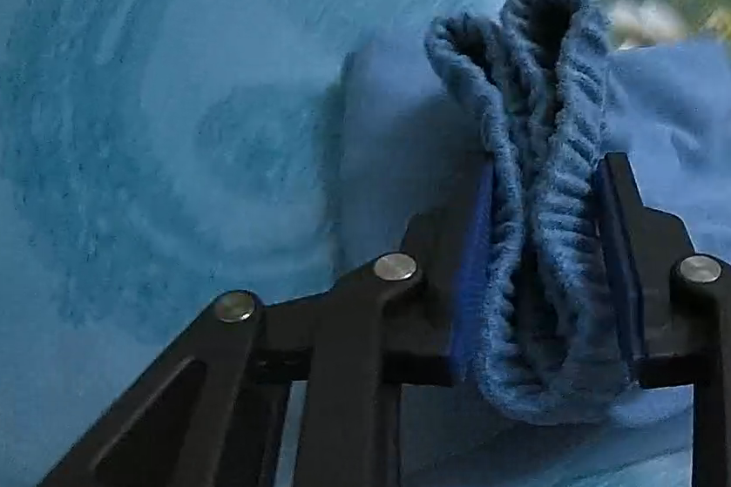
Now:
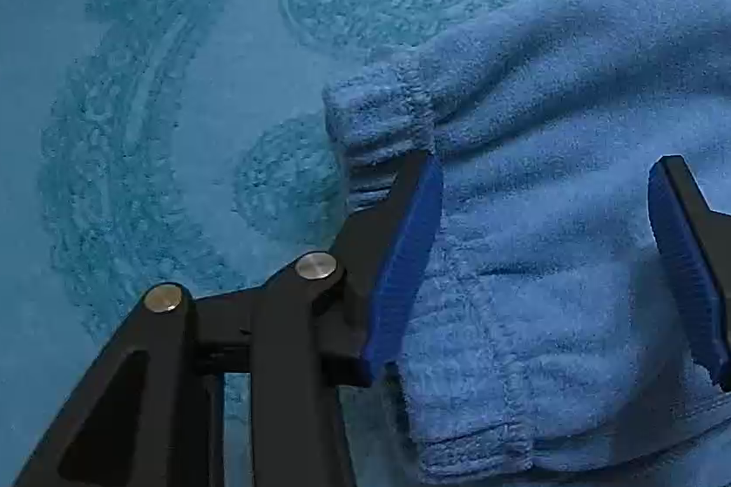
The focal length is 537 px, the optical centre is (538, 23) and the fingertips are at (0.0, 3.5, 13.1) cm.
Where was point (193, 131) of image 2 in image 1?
[166, 69]
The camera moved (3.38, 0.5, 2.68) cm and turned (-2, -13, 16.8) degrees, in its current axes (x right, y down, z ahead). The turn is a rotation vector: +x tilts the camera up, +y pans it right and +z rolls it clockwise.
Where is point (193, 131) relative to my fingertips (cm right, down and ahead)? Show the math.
Match in image 1: (166, 69)
Lens distortion: significant, but it mostly cancels in the depth
With the camera's turn undone = (166, 69) rotated by (2, 13, -16.8) degrees = (346, 123)
Disparity in x = 346 - 193 = 153 px
Pixels from centre = 346 - 538 = -192 px
Depth = (focal length * move right - pixels from centre * move ahead) / disparity = (537 * 3.38 - (-192) * 2.68) / 153 = (1815.06 - (-514.56)) / 153 = 2329.62 / 153 = 15.2 cm
Right of the camera: about -11.6 cm
Down from the camera: about 3.7 cm
From the fingertips = (right, down, depth) - fingertips = (-11.6, 3.7, 15.2) - (0.0, 3.5, 13.1) = (-11.6, 0.2, 2.1) cm
Between the fingers? no
